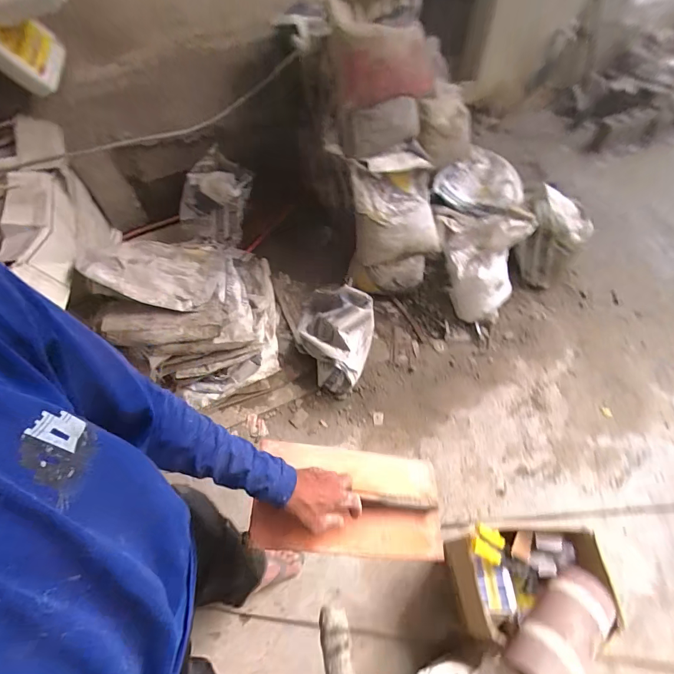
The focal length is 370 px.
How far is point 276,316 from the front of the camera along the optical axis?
1.794 m

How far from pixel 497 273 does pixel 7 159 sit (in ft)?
6.744

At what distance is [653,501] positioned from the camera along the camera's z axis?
1316 millimetres

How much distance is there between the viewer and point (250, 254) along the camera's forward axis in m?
1.990

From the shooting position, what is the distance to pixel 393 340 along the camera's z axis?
1.669 meters

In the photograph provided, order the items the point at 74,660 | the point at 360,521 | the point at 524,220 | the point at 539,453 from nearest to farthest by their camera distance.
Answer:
the point at 74,660, the point at 360,521, the point at 539,453, the point at 524,220

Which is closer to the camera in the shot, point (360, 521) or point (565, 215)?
point (360, 521)

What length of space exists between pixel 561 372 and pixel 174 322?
5.188 feet

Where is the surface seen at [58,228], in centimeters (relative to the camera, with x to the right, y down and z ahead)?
(-103.5, -40.1, 135.5)

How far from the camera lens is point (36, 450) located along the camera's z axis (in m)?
0.222

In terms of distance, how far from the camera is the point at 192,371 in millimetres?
1487

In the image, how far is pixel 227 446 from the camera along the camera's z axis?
0.461 meters

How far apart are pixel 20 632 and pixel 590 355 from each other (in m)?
1.943

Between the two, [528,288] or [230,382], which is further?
[528,288]

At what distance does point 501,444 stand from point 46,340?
4.894 feet

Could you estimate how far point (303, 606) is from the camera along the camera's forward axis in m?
1.152

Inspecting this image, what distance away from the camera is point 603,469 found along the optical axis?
1.366 meters

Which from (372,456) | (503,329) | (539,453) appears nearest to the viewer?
(372,456)

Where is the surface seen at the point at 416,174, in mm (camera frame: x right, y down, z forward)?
(353, -721, 1616)

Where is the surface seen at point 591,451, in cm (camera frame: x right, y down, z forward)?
(97.9, 43.8, 140.4)

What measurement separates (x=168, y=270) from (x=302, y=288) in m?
0.647

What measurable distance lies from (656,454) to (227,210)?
216.7cm

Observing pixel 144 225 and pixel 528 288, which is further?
pixel 144 225
